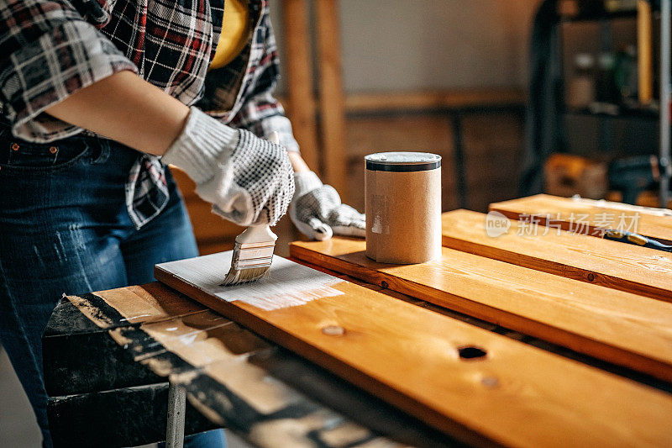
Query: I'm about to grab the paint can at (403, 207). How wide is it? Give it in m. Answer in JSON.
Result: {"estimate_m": 0.10}
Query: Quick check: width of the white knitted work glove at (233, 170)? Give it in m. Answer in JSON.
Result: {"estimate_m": 0.09}
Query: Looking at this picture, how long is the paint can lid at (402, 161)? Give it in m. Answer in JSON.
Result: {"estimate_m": 0.10}
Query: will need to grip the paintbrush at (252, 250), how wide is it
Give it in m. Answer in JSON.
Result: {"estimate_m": 0.05}
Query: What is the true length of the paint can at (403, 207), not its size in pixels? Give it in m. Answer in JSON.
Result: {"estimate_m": 0.14}
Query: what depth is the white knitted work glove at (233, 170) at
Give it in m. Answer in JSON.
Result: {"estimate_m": 1.09}
